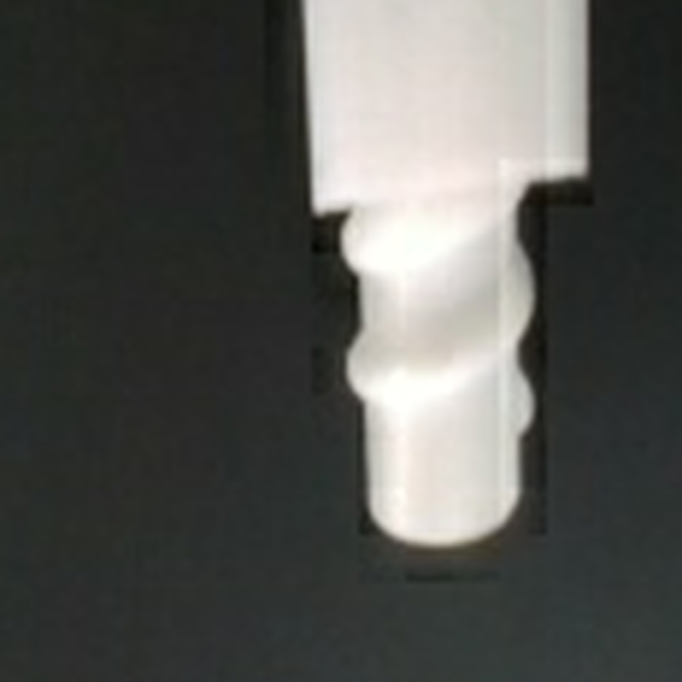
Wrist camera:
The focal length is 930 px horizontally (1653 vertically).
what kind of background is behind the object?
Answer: a plain, dark background
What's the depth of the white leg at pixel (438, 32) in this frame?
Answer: 105 mm
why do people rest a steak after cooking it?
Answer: so it keeps its juices
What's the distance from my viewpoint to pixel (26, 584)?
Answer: 144 mm
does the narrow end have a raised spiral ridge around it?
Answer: yes, like a screw thread
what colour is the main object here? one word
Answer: white
